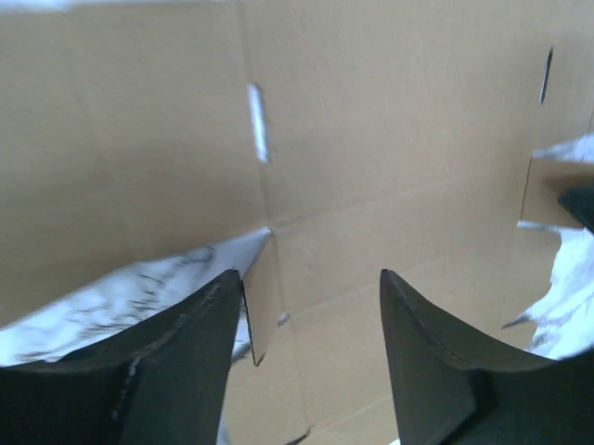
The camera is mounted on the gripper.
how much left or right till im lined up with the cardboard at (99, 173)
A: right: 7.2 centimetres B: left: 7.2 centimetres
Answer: B
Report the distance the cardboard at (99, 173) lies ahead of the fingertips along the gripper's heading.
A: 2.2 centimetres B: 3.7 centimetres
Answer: A
